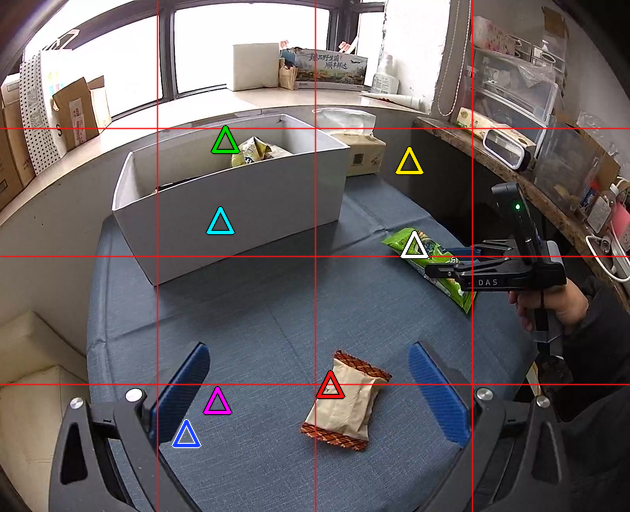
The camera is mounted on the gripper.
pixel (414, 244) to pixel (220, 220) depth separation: 0.058 m
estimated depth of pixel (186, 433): 0.162 m
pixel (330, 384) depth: 0.193 m
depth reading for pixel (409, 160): 0.691 m
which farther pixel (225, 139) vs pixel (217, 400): pixel (225, 139)
